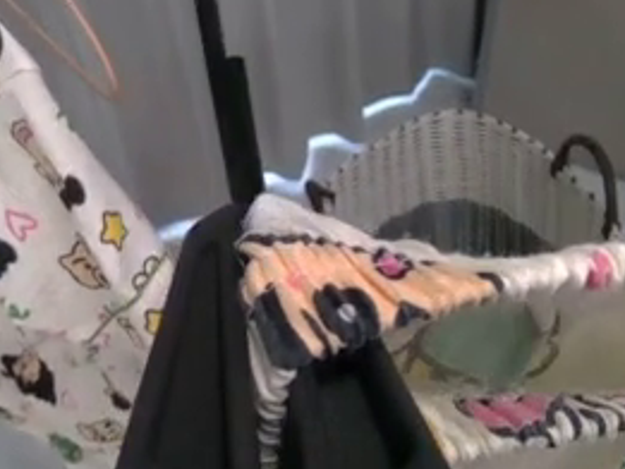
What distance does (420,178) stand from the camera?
1.233 metres

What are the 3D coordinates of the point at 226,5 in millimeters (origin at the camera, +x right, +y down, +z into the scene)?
(-168, -435, 1484)

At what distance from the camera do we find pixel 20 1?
116.9cm

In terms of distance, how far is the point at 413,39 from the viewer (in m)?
1.995

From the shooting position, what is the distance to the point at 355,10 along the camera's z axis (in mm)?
1780

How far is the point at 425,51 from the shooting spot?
2051mm

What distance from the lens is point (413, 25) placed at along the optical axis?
196.7 centimetres

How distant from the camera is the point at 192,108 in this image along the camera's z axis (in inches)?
60.31

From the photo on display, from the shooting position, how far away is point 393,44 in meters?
1.940

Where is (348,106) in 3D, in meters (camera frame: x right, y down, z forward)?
(0.077, -0.304, 1.903)

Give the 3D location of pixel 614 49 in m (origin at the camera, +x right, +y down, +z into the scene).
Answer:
(0.569, -0.356, 1.615)

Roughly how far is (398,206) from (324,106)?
0.644 meters

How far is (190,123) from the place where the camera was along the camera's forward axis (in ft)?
5.059
